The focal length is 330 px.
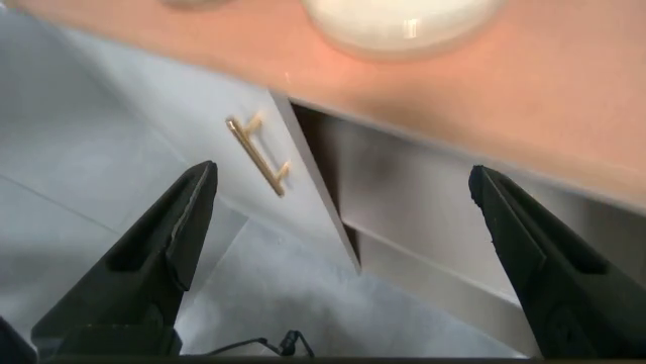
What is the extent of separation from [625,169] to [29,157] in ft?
2.39

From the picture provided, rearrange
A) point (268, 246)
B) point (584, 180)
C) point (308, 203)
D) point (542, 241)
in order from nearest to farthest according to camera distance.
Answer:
point (542, 241)
point (584, 180)
point (308, 203)
point (268, 246)

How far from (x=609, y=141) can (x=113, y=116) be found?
2.322 ft

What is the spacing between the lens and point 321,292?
2.977 ft

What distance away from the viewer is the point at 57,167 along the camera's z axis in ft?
1.89

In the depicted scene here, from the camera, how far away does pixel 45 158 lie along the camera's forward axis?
55.6 centimetres

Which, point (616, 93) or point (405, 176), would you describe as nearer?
point (616, 93)

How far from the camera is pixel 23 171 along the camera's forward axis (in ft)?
1.77

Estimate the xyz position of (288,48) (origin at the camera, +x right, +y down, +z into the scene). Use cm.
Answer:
(-1.9, -7.3, 18.1)

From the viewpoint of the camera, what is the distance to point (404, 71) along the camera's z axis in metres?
0.16

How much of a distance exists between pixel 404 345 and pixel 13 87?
35.75 inches

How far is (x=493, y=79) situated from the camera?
145 mm

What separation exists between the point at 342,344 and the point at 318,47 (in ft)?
2.69

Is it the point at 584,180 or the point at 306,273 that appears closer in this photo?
the point at 584,180

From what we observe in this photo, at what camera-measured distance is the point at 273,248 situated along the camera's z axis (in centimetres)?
100.4

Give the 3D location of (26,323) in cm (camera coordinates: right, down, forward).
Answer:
(-57.6, 27.6, 63.4)

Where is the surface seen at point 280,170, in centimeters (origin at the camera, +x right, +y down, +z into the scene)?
(-5.6, -1.4, 43.1)

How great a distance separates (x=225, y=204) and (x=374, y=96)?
33.92 inches

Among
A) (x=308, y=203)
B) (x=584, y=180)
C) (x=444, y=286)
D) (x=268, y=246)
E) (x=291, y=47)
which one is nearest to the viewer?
(x=584, y=180)

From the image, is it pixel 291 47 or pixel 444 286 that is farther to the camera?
pixel 444 286

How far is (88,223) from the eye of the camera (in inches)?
25.82

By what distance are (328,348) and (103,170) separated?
66.0cm

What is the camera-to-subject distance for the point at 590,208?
0.47 meters
